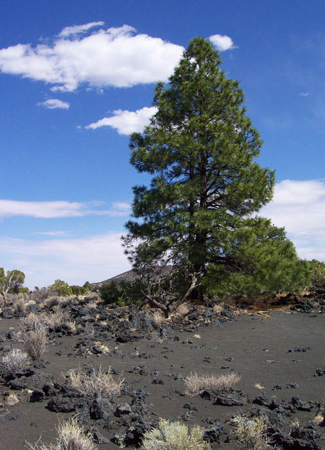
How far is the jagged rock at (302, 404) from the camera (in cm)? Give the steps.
Edge pixels: (290, 400), (312, 409)
Real size ≈ 31.4 cm
Size in the image = √((312 − 290)² + (409 − 400)²) = 24 px
Focal length ≈ 390 px
Distance = focal length × real size ÷ size in the image = 390 × 31.4 ÷ 24 = 510.2 cm
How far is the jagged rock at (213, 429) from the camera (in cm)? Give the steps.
Edge pixels: (217, 419), (217, 442)
Real size ≈ 25.9 cm
Size in the image = 442 − 419 = 23 px
Distance = focal length × real size ÷ size in the image = 390 × 25.9 ÷ 23 = 439.2 cm
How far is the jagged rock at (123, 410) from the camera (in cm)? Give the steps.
Edge pixels: (114, 412), (132, 412)
Real size ≈ 22.4 cm
Size in the image = 132 − 114 = 18 px
Distance = focal length × real size ÷ size in the image = 390 × 22.4 ÷ 18 = 485.3 cm
